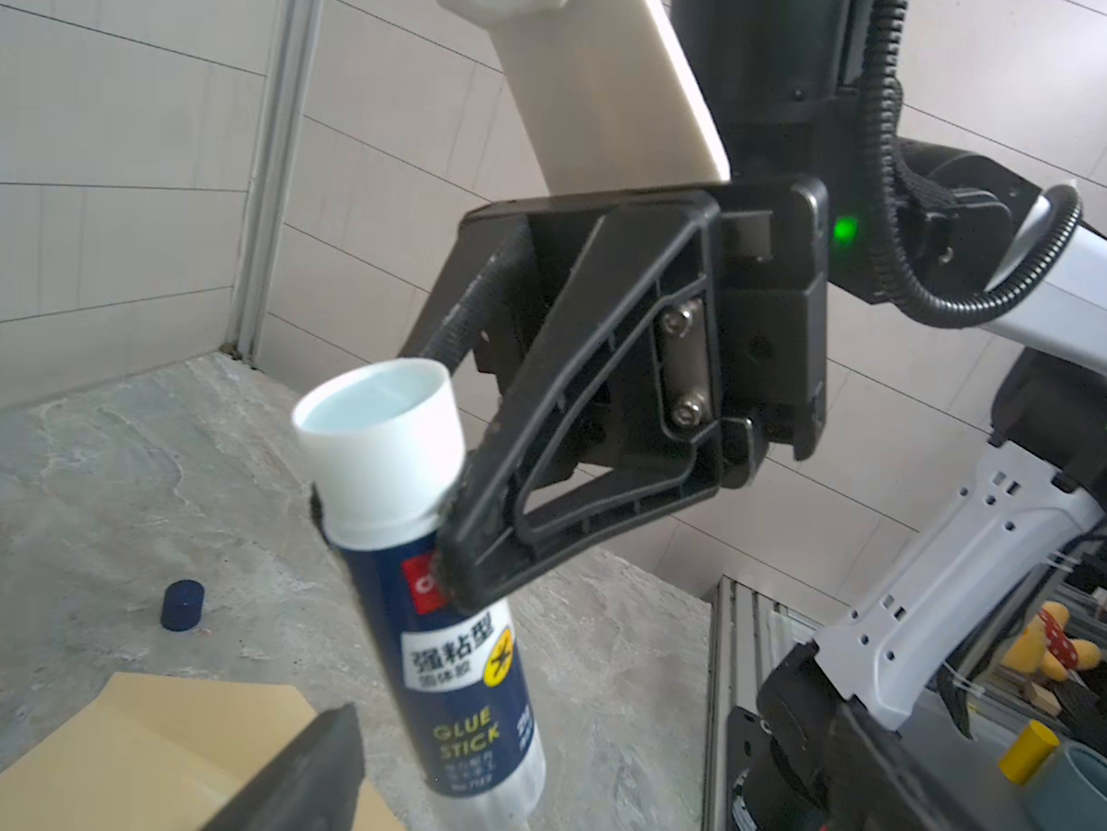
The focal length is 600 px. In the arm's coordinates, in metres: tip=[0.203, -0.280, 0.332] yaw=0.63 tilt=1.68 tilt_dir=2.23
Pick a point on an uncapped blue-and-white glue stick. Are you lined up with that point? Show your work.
Uncapped blue-and-white glue stick: pixel (439, 621)
Spot straight below the gripper: below the picture
Gap right in the picture ≈ -0.027 m
Gap up in the picture ≈ 0.009 m
Picture right, in the arm's axes = (cos(yaw), sin(yaw)) = (cos(0.63), sin(0.63)) = (0.808, 0.589)
Picture up, in the arm's axes = (-sin(yaw), cos(yaw)) = (-0.589, 0.808)
Move = gap right · picture right + gap up · picture up = -0.027 · (0.808, 0.589) + 0.009 · (-0.589, 0.808) = (-0.027, -0.009) m
Goal = tip + move = (0.203, -0.280) + (-0.027, -0.009) = (0.176, -0.289) m
Length of the move = √((-0.027)² + (-0.009)²) = 0.028 m
Lined up (within 0.02 m)? 0.028 ≥ 0.02, so no
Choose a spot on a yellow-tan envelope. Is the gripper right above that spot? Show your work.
Yellow-tan envelope: pixel (131, 761)
Spot straight below the gripper: below the picture
Gap right in the picture ≈ -0.179 m
Gap up in the picture ≈ 0.204 m
Picture right, in the arm's axes = (cos(yaw), sin(yaw)) = (cos(0.63), sin(0.63)) = (0.808, 0.589)
Picture up, in the arm's axes = (-sin(yaw), cos(yaw)) = (-0.589, 0.808)
Move = gap right · picture right + gap up · picture up = -0.179 · (0.808, 0.589) + 0.204 · (-0.589, 0.808) = (-0.265, 0.059) m
Goal = tip + move = (0.203, -0.280) + (-0.265, 0.059) = (-0.062, -0.221) m
Length of the move = √((-0.265)² + 0.059²) = 0.271 m
Lined up (within 0.02 m)? 0.271 ≥ 0.02, so no
